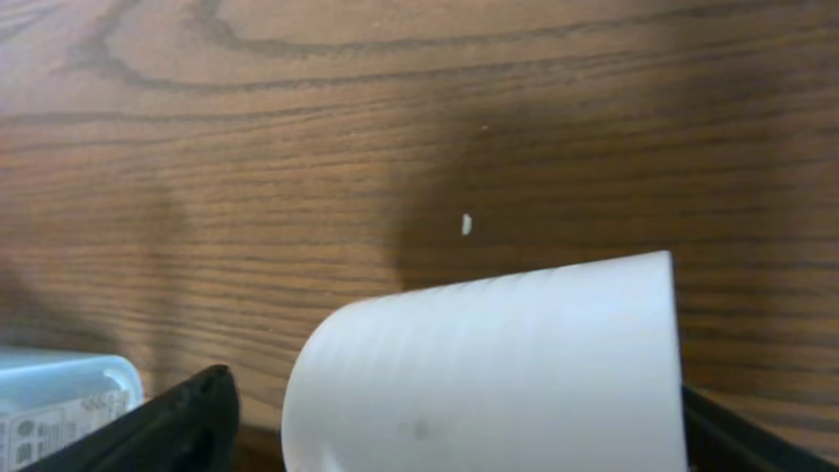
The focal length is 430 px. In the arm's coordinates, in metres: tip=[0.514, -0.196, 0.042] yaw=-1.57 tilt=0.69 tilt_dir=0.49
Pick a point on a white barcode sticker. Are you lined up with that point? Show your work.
White barcode sticker: pixel (39, 430)
Going straight down, the gripper lands at: (470, 360)
Gap right in the image ≈ -0.150 m
Gap up in the image ≈ -0.029 m
Image right, in the arm's axes = (cos(yaw), sin(yaw)) = (cos(-1.57), sin(-1.57)) = (0.001, -1.000)
Image up, in the arm's axes = (-sin(yaw), cos(yaw)) = (1.000, 0.001)
Move = gap right × image right + gap up × image up = -0.150 × (0.001, -1.000) + (-0.029) × (1.000, 0.001) = (-0.029, 0.150) m
Target = tip + move = (0.514, -0.196) + (-0.029, 0.150) = (0.485, -0.046) m
Length of the move = √((-0.029)² + 0.150²) = 0.153 m
Lined up (within 0.02 m)? 0.153 ≥ 0.02, so no
